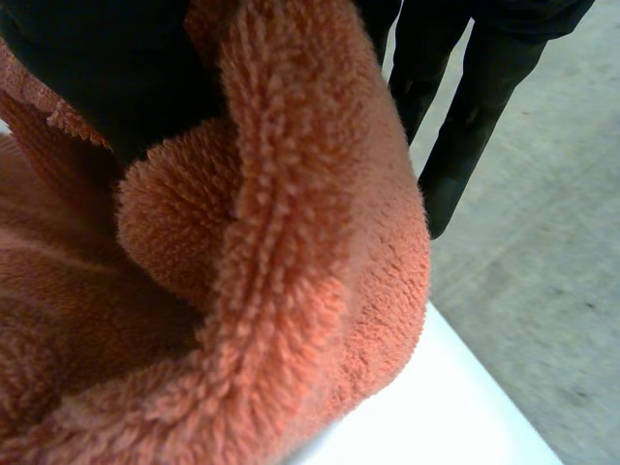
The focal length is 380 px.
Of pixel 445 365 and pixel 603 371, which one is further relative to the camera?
pixel 603 371

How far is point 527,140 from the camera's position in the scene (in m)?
0.603

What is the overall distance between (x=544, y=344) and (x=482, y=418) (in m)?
0.234

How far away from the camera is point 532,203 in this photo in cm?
58.2

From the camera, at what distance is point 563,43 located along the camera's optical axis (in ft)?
1.979

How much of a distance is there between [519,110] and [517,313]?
0.326 meters

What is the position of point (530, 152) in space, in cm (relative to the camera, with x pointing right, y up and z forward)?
(35.3, 12.1, 59.8)

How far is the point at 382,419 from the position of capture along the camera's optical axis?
0.227m

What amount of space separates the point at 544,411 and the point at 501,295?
0.163 m

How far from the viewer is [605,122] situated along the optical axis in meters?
0.551

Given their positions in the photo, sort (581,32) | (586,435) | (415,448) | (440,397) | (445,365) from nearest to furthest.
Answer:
(415,448), (440,397), (445,365), (586,435), (581,32)

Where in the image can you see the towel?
(291,290)

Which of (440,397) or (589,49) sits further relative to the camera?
(589,49)

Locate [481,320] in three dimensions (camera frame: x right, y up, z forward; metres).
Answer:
(0.271, -0.141, 0.588)

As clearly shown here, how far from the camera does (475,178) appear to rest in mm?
637

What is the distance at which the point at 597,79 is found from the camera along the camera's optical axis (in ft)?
1.865

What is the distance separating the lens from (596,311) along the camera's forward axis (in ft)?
1.682

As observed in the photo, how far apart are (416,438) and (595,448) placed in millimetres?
416
